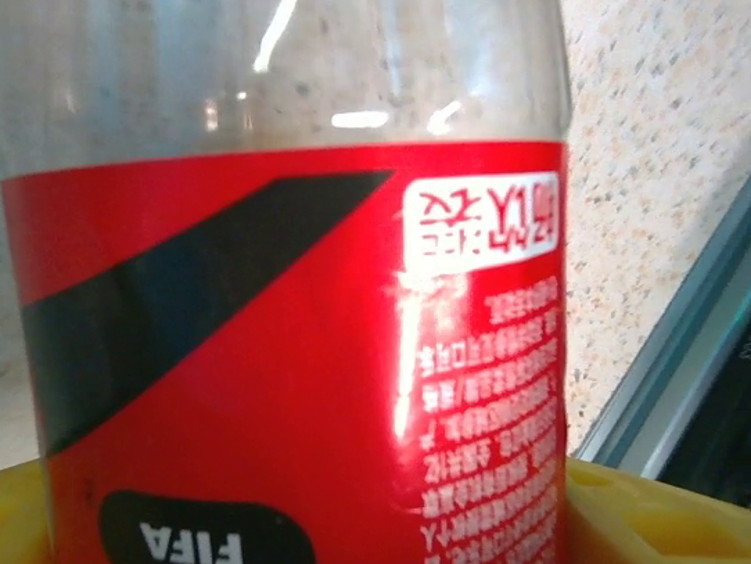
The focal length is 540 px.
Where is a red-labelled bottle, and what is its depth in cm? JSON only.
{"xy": [286, 365], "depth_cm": 4.8}
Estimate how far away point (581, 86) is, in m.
0.177
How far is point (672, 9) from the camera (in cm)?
19.3
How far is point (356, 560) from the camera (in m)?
0.051
